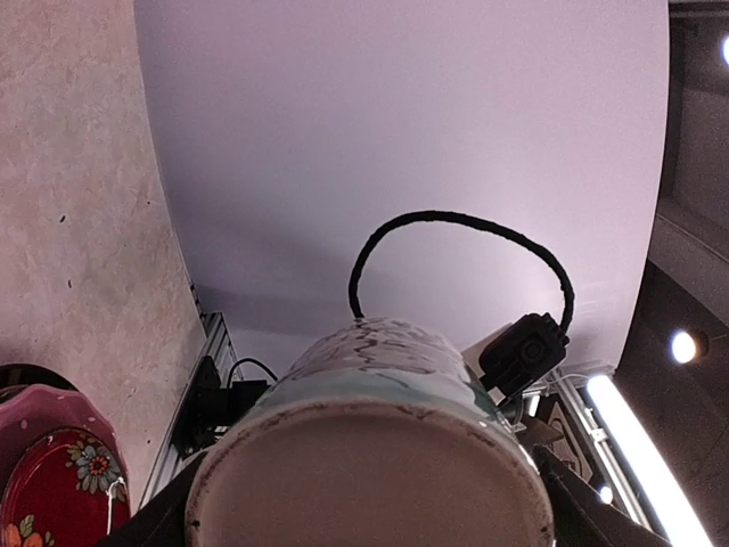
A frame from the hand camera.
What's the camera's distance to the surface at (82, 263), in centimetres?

35.4

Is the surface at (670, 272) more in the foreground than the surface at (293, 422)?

no

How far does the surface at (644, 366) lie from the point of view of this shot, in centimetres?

263.3

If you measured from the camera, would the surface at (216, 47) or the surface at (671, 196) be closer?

surface at (216, 47)

